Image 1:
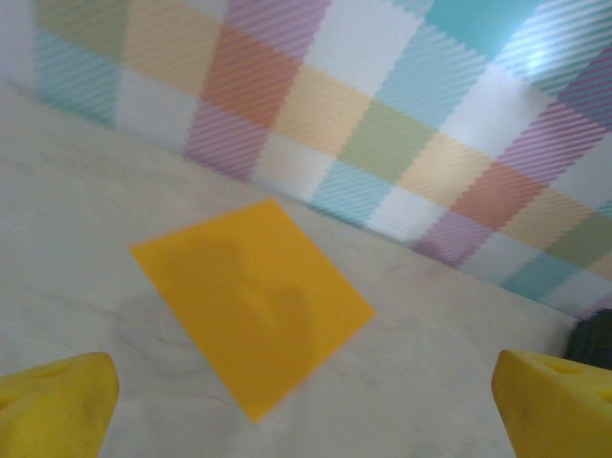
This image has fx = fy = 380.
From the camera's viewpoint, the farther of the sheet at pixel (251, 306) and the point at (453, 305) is the point at (453, 305).
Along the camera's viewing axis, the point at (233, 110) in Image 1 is 42.9 cm out.
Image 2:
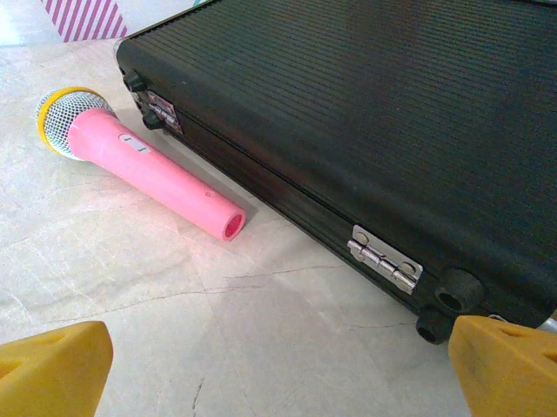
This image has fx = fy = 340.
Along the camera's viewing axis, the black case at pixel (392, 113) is 14.9 cm out.
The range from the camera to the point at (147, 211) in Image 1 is 38.7 cm.
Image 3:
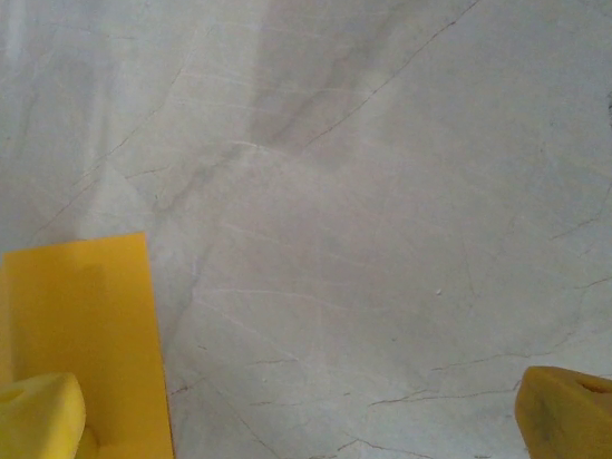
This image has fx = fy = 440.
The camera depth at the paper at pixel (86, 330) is 22.5 cm.
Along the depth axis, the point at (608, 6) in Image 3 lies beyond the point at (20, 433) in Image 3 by 4.7 cm.
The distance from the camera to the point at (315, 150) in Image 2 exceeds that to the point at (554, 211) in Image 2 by 3.1 cm.
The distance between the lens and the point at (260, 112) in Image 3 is 17.0 cm.
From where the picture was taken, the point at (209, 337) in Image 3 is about 19.0 cm away.
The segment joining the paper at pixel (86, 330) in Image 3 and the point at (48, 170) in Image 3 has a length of 8.8 cm.
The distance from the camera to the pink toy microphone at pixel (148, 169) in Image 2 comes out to 20.5 cm.
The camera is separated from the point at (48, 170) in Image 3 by 23.0 cm.
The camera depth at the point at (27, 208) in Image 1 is 33.1 cm.
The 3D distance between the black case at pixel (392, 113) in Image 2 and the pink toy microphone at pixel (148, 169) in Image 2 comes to 14.0 cm.
